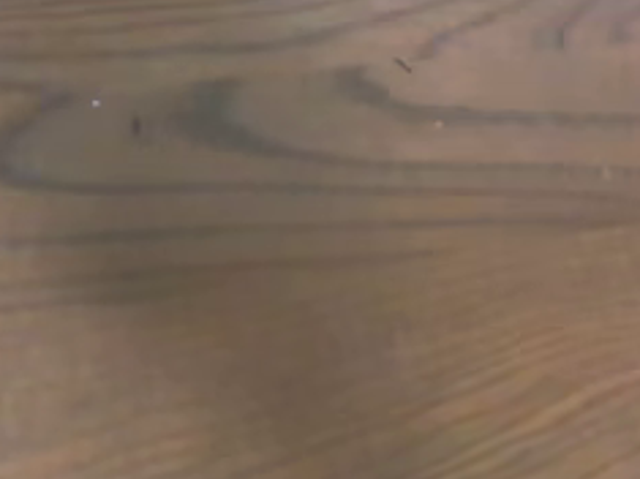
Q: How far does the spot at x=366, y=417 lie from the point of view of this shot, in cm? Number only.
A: 37.0
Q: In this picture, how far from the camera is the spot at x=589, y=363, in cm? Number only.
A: 41.1
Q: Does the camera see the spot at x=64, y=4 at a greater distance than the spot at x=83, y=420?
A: yep
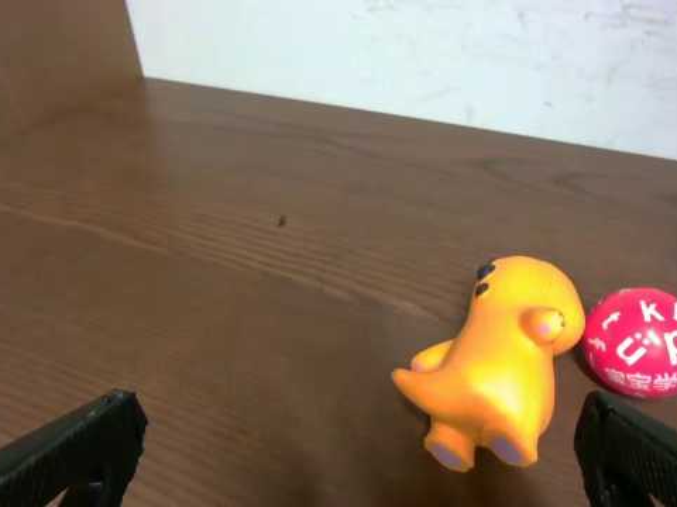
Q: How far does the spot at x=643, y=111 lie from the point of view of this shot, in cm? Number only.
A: 50.5
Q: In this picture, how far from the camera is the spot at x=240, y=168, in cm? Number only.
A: 48.6
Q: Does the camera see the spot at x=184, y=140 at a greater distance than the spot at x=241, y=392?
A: yep
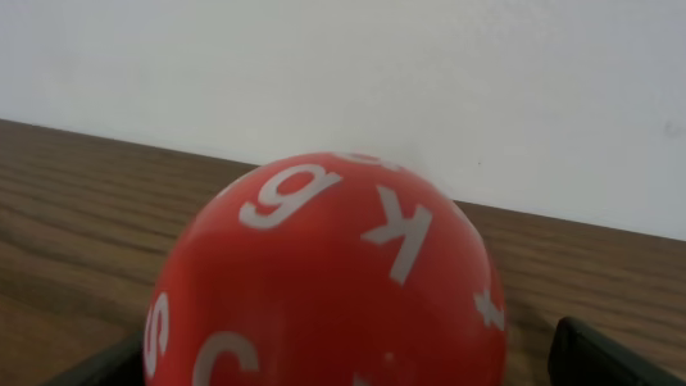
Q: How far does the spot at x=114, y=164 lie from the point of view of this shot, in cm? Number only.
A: 18.1
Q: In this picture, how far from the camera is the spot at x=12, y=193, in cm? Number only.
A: 16.9
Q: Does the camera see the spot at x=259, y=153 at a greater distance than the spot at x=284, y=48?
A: yep
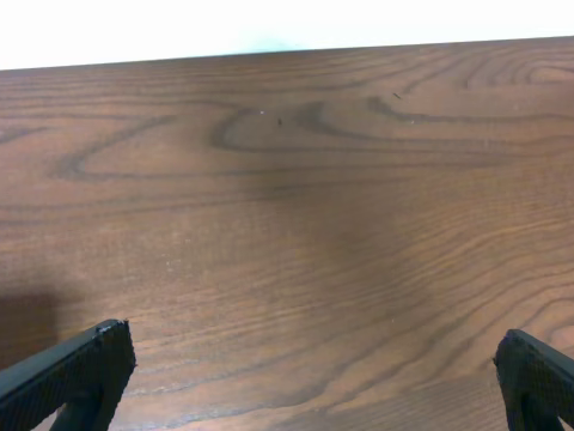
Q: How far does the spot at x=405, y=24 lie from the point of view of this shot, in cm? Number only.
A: 40.4
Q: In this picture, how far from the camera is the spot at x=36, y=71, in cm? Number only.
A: 37.3
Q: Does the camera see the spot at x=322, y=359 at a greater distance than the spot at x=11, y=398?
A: yep
